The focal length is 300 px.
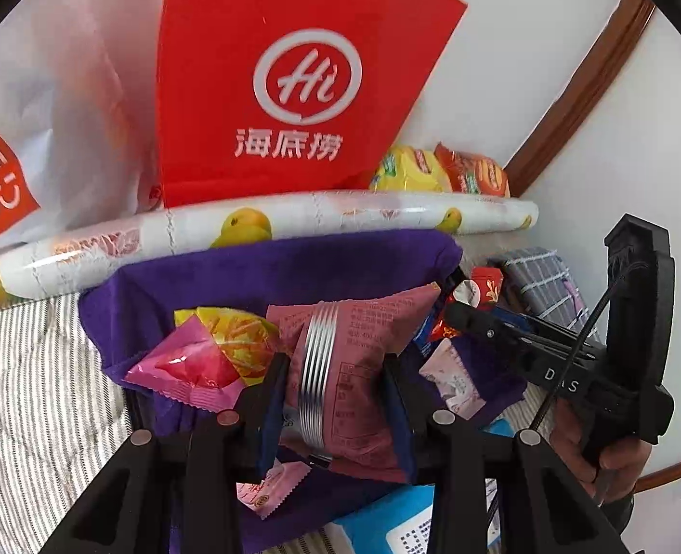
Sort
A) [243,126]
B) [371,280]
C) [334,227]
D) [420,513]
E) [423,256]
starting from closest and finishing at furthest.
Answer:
[420,513], [243,126], [334,227], [371,280], [423,256]

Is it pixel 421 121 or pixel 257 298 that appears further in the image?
pixel 421 121

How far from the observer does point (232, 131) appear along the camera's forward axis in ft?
0.670

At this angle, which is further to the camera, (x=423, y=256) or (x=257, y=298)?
(x=423, y=256)

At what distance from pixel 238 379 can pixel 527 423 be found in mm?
316

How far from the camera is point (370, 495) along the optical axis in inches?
5.54

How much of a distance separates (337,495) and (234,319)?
0.126 m

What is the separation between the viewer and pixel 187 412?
0.161m

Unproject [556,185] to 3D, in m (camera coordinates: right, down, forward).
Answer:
(0.496, -0.214, 0.523)

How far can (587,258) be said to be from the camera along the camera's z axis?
48.5cm

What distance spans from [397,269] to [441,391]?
0.428ft

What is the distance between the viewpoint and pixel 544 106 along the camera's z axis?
441mm

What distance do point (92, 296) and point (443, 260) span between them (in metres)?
0.340

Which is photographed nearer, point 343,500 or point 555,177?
point 343,500

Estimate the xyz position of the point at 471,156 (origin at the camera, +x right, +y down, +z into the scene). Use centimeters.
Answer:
(23.5, -21.7, 46.2)

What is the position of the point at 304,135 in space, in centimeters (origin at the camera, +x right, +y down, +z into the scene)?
(-3.1, -12.2, 23.3)

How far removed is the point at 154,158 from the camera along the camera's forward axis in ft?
0.771

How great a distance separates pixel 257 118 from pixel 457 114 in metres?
0.368

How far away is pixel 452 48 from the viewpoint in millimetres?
297

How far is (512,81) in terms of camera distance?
37.1 cm

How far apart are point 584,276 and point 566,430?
54.9cm

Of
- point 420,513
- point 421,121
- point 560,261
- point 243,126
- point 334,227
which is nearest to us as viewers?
point 420,513

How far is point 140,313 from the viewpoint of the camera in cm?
17.5
